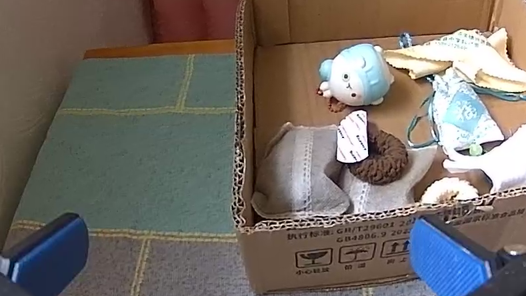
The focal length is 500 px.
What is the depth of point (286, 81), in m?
0.41
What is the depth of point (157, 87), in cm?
44.2
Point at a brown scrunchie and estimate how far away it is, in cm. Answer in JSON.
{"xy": [381, 156], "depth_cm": 30.6}
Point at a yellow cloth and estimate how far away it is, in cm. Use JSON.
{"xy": [462, 53], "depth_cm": 38.3}
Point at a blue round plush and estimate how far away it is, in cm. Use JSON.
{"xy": [355, 75], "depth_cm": 35.5}
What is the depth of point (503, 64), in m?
0.38
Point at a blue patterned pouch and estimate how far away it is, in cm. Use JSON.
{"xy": [462, 113], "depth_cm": 33.1}
